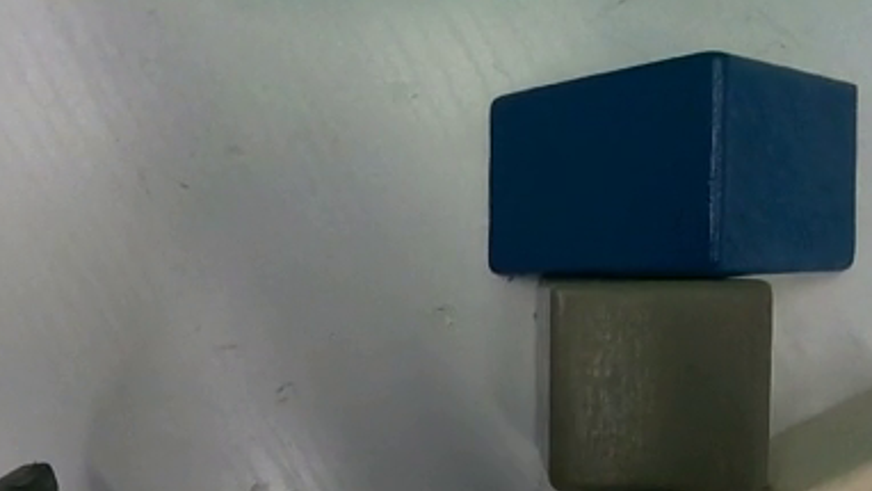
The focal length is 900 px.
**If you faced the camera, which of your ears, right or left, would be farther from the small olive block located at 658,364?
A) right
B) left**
A

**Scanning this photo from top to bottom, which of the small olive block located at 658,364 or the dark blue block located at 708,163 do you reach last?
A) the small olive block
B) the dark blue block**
A

